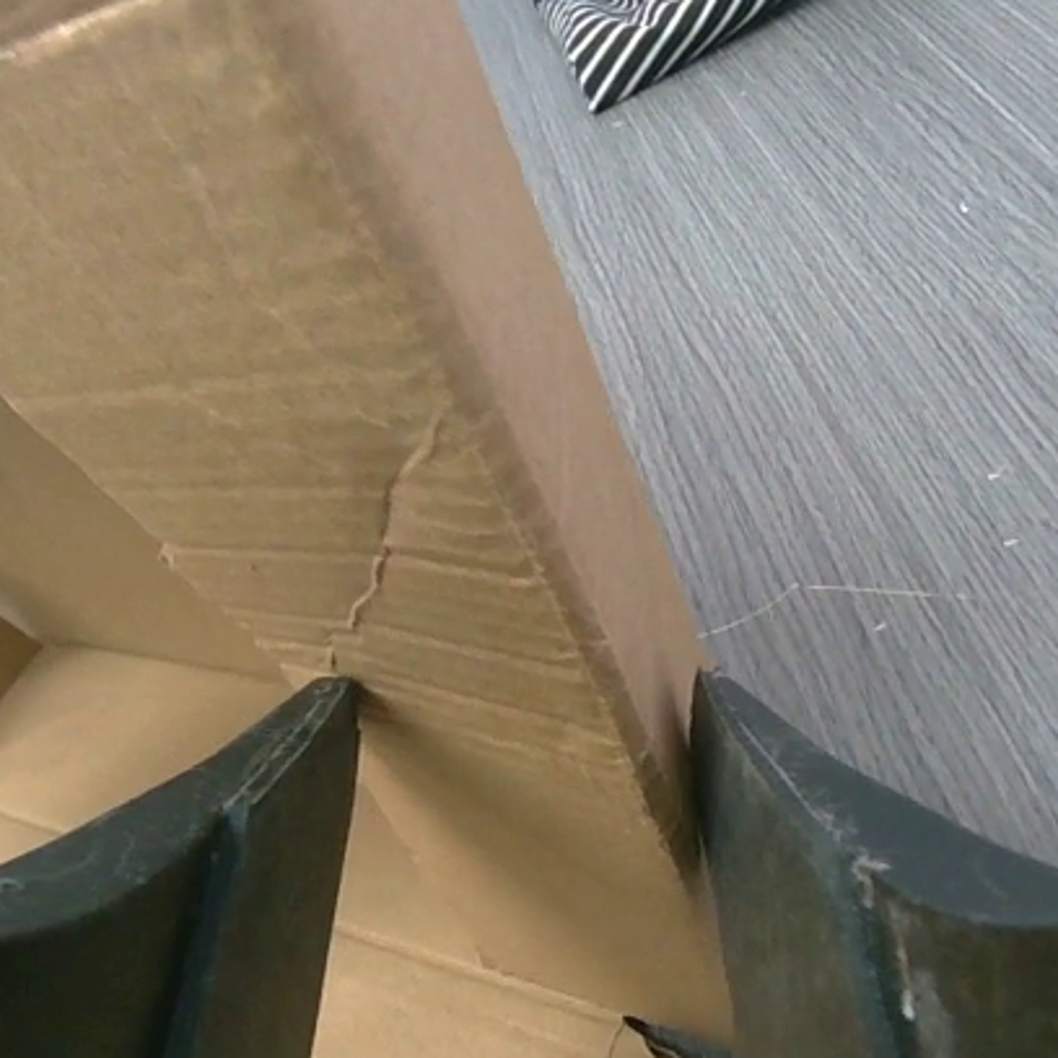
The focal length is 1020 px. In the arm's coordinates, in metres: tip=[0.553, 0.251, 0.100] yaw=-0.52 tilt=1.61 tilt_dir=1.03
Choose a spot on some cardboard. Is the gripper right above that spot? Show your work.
Cardboard: at (143, 312)
Spot straight below the gripper: (651, 917)
Gap right in the image: about -0.010 m
Gap up in the image: about -0.006 m (measured parallel to the ground, though from here the point appears above the landing spot)
Image right, in the arm's axes = (cos(yaw), sin(yaw)) = (cos(-0.52), sin(-0.52)) = (0.868, -0.497)
Image up, in the arm's axes = (-sin(yaw), cos(yaw)) = (0.497, 0.868)
Move = gap right * image right + gap up * image up = -0.010 * (0.868, -0.497) + (-0.006) * (0.497, 0.868) = (-0.012, 0.000) m
Goal = tip + move = (0.553, 0.251) + (-0.012, 0.000) = (0.541, 0.251) m
Distance to move = sqrt((-0.012)^2 + 0.000^2) = 0.012 m
Lined up (within 0.02 m)? 0.012 < 0.02, so yes
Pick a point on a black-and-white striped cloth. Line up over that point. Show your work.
Black-and-white striped cloth: at (634, 6)
Spot straight below the gripper: (651, 917)
Gap right in the image: about 0.033 m
Gap up in the image: about 0.395 m
Image right, in the arm's axes = (cos(yaw), sin(yaw)) = (cos(-0.52), sin(-0.52)) = (0.868, -0.497)
Image up, in the arm's axes = (-sin(yaw), cos(yaw)) = (0.497, 0.868)
Move = gap right * image right + gap up * image up = 0.033 * (0.868, -0.497) + 0.395 * (0.497, 0.868) = (0.225, 0.326) m
Goal = tip + move = (0.553, 0.251) + (0.225, 0.326) = (0.778, 0.577) m
Distance to move = sqrt(0.225^2 + 0.326^2) = 0.396 m
Lined up already (within 0.02 m)? 0.396 >= 0.02, so no
